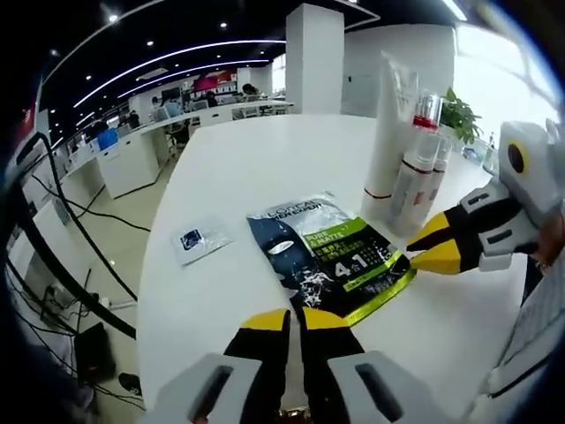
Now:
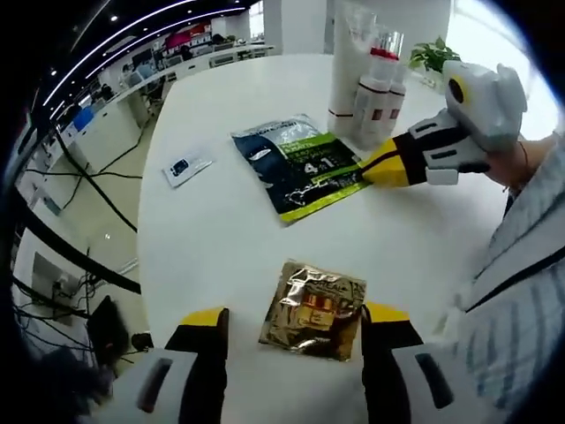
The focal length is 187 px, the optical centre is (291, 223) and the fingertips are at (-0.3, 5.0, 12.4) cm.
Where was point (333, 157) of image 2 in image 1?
[366, 253]
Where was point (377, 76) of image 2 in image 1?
[422, 153]
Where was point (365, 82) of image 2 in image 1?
[409, 160]
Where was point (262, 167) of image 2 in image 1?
[283, 266]
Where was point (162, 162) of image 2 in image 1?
[173, 228]
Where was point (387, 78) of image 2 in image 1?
[431, 154]
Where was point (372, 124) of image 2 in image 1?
[413, 210]
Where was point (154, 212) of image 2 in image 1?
[159, 287]
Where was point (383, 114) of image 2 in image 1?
[424, 196]
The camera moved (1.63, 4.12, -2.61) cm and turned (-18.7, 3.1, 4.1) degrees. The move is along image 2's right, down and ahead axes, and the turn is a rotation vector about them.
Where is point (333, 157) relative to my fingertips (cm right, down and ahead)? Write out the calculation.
Same point in image 1: (366, 253)
Lens distortion: too large to triangulate
Depth by eye ≈ 19.5 cm
Right of the camera ≈ 4.7 cm
Down from the camera ≈ -7.3 cm
Offset = (right, down, depth) − fingertips = (4.7, -7.3, 19.5) − (-0.3, 5.0, 12.4) = (5.0, -12.3, 7.1) cm
Is that point where the fingertips would close? no
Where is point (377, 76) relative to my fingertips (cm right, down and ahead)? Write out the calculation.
Same point in image 1: (422, 153)
Lens distortion: large, but it mostly cancels out here
Without the rotation = (422, 153) rotated by (18.7, -3.1, -4.1) degrees = (425, 64)
Parallax in x = 425 − 377 = 48 px
Pixels from centre = 425 − 291 = 134 px
Depth = (focal length × move right − pixels from centre × move ahead) / parallax = (187 × 1.63 − 134 × (-2.61)) / 48 = (304.81 − (-349.74)) / 48 = 654.55 / 48 = 13.6 cm
Right of the camera ≈ 9.2 cm
Down from the camera ≈ -15.6 cm
Offset = (right, down, depth) − fingertips = (9.2, -15.6, 13.6) − (-0.3, 5.0, 12.4) = (9.5, -20.6, 1.2) cm
Is that point where the fingertips would close? no
